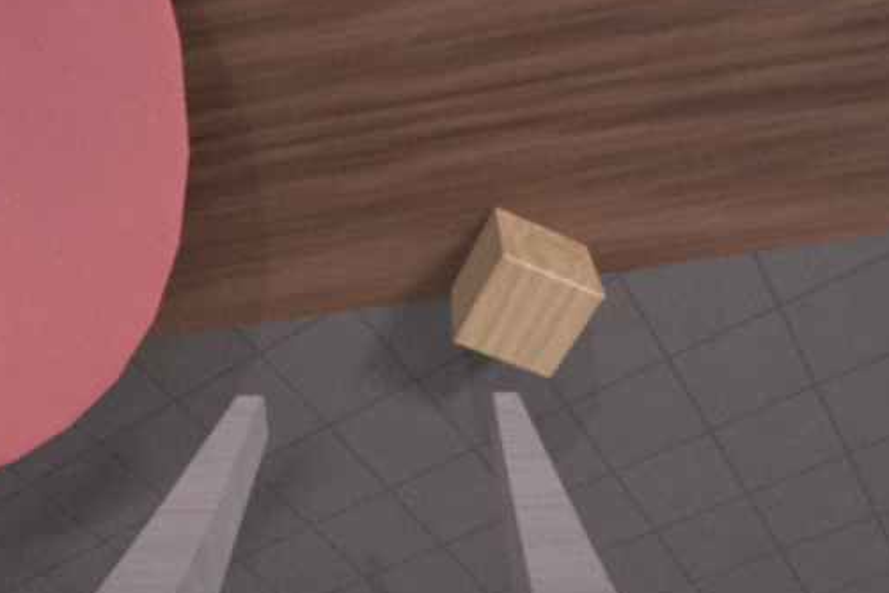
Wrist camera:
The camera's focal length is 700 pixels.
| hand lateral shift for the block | Right: 0.033 m |
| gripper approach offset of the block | 0.021 m |
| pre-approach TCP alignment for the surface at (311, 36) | Left: 0.015 m / up: 0.073 m |
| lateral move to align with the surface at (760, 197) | Right: 0.096 m |
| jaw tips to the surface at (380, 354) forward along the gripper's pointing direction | 0.054 m |
